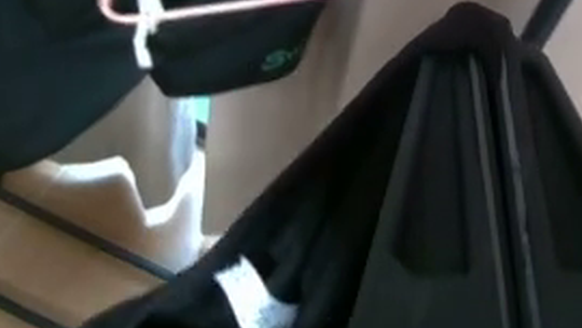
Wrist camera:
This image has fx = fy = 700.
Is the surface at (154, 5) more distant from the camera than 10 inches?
yes
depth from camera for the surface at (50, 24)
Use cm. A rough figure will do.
64 centimeters
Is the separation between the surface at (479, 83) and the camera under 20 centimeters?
yes
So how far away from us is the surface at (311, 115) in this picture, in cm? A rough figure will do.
105 centimeters
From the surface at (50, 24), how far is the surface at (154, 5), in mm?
91 millimeters
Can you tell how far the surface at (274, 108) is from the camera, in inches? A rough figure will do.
43 inches
